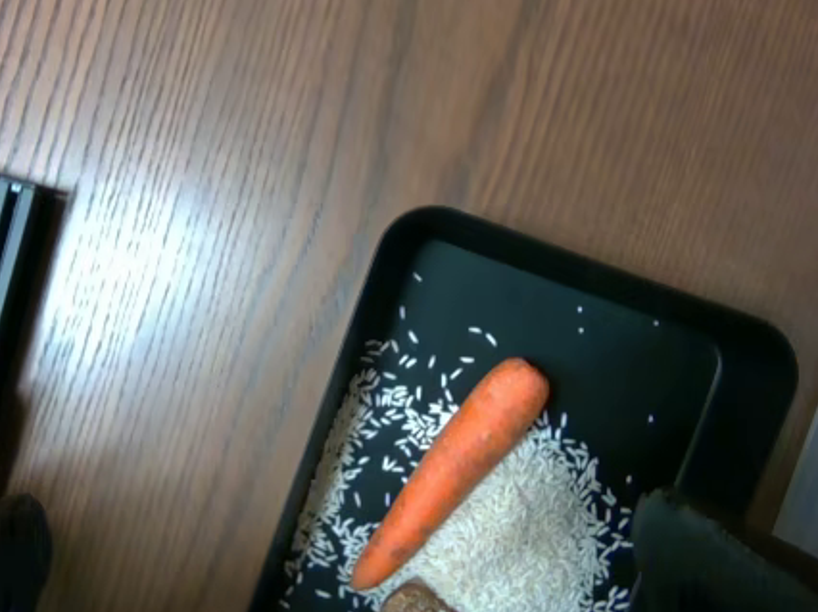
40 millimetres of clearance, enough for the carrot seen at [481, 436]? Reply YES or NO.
YES
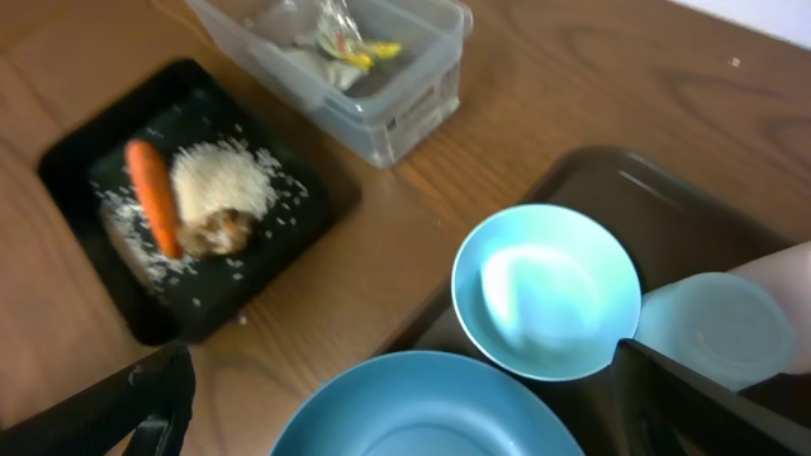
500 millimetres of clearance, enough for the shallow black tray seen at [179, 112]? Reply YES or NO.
YES
